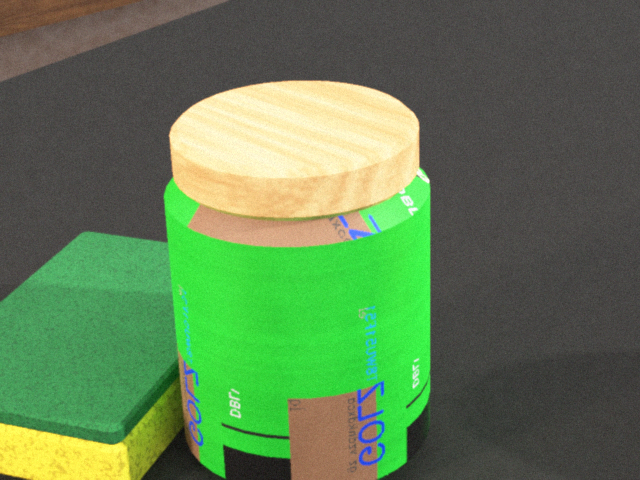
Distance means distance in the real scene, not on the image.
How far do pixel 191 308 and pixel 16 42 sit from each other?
3.19 metres

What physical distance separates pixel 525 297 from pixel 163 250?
129 mm

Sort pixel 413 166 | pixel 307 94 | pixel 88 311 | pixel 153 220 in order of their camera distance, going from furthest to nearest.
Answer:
pixel 153 220, pixel 88 311, pixel 307 94, pixel 413 166

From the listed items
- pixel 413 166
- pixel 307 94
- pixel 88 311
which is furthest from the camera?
pixel 88 311

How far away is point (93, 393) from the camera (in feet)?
1.38

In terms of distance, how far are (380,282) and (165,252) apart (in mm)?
136

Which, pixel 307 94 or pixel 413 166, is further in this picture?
pixel 307 94

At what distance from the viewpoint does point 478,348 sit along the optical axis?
1.589ft

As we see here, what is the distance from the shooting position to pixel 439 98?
69.6 centimetres

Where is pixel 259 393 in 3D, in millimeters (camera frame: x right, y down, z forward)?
(-16, 42, 392)

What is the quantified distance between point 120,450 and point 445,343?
0.426 feet

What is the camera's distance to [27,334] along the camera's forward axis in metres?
0.45

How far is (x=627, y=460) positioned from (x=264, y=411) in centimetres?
11.1

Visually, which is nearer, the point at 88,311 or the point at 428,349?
the point at 428,349

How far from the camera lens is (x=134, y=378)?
1.399 feet

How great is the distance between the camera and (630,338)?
487 mm

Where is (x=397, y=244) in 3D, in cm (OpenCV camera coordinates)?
(2.1, 0.1, 38.3)

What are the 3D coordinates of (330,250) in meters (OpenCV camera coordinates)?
(0.003, 0.003, 0.372)

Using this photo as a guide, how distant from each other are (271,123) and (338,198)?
36 mm

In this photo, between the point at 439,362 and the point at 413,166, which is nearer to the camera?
the point at 413,166

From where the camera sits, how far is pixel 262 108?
0.40m

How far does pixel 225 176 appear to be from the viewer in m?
0.37

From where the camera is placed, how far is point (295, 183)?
366mm
